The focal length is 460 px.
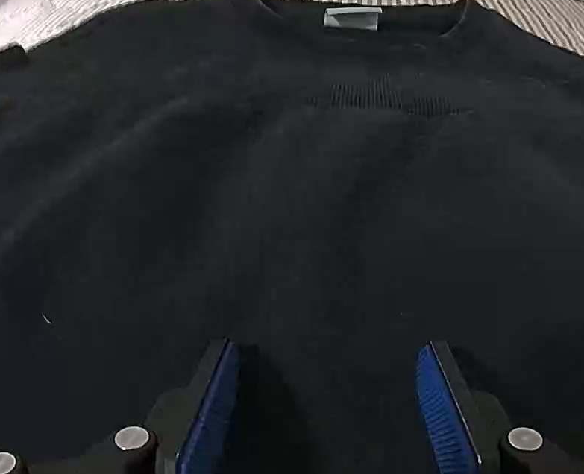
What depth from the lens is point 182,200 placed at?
0.156 m

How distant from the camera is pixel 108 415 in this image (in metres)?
0.108

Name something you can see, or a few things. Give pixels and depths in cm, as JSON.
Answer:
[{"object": "black sweater", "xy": [318, 204], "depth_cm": 14.9}]

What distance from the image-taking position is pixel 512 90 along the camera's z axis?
197 mm

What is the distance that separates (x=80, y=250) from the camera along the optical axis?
14.2 cm

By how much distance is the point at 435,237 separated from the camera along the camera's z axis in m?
0.138

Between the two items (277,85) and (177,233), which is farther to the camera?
(277,85)

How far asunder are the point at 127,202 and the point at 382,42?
0.170 meters

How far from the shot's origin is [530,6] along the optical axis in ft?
1.097

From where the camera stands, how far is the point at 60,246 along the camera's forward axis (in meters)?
0.143

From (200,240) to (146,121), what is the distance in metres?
0.072

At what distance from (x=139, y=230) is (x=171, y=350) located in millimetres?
46

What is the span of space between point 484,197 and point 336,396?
0.084 meters

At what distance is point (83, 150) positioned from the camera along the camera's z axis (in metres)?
0.180

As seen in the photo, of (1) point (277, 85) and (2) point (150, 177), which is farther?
(1) point (277, 85)

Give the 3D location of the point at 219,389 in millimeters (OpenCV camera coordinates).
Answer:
(-16, 33, 96)

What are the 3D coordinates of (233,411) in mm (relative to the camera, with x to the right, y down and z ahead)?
(-15, 42, 107)

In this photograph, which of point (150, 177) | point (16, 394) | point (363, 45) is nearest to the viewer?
point (16, 394)
